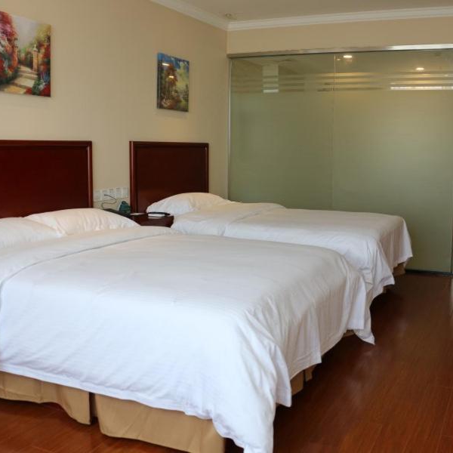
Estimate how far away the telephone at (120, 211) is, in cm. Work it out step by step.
Edge pixels: (103, 207), (131, 216)
True span across the line of sight ~ 22.5 cm
Span in pixels = sqrt((131 - 103)**2 + (216 - 207)**2) = 29 px
Focal length ~ 610 px
Distance from the camera = focal length * true span / span in pixels = 610 * 22.5 / 29 = 473.3 cm
